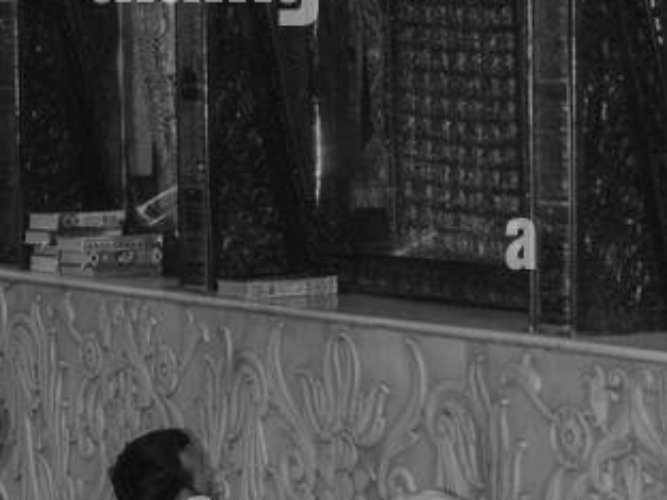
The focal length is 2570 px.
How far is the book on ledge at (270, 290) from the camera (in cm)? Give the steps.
Opposite edges: (217, 296), (339, 290)
Real span ≈ 28.7 cm
Apparent span = √((339 - 217)² + (296 - 290)²) = 122 px
Distance from the camera = focal length × real span / apparent span = 2570 × 28.7 / 122 = 604.6 cm
